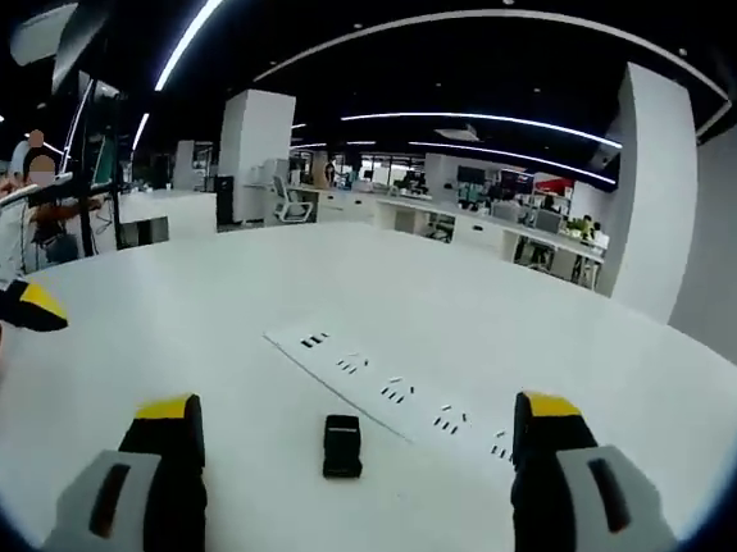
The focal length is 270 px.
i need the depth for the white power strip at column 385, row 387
About 18 centimeters.
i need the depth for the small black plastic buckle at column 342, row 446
About 12 centimeters.
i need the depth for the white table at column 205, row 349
About 18 centimeters.
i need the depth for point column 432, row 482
About 11 centimeters.
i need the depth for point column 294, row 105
About 427 centimeters.
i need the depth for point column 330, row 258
About 46 centimeters.
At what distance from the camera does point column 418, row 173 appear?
About 486 centimeters.
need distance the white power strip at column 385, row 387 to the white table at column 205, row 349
About 14 centimeters.
